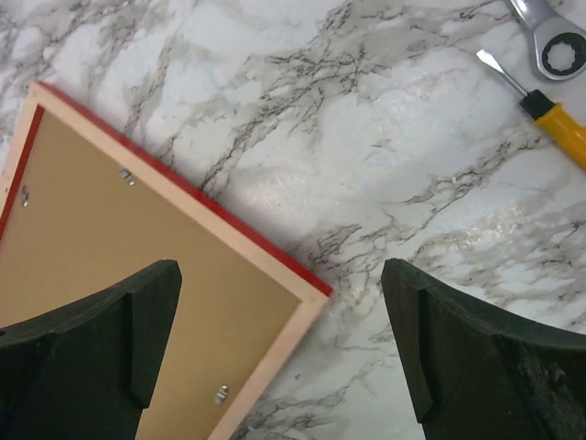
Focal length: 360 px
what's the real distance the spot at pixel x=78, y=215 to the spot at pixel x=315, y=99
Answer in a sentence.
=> Between the spot at pixel x=78, y=215 and the spot at pixel x=315, y=99, the distance is 26.2 centimetres.
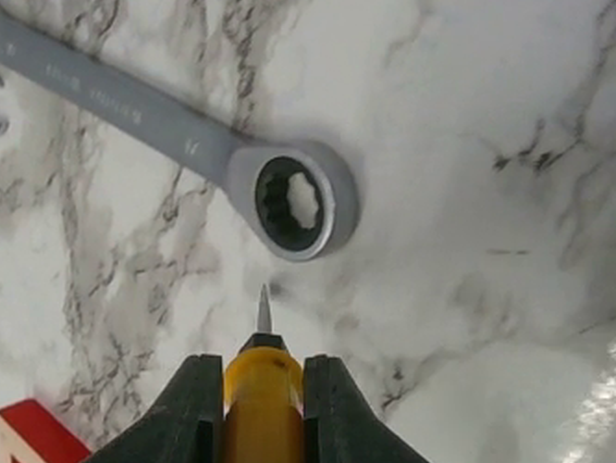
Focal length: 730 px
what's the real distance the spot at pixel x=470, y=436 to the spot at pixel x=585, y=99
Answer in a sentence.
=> Between the spot at pixel x=470, y=436 and the spot at pixel x=585, y=99, the distance is 8.9 centimetres.
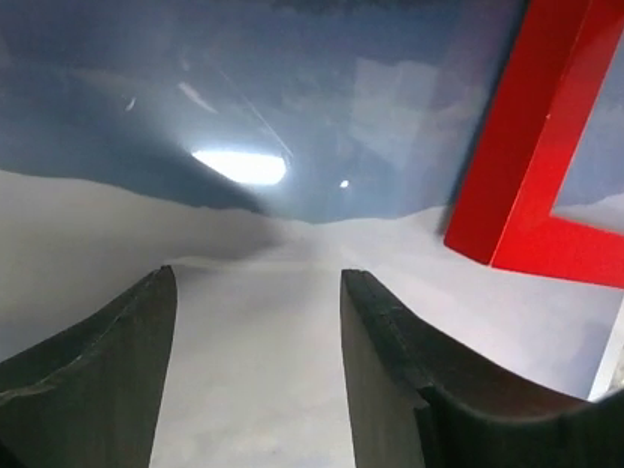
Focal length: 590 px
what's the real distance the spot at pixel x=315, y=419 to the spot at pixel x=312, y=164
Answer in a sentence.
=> Between the spot at pixel x=315, y=419 and the spot at pixel x=312, y=164, the distance is 9.2 centimetres.
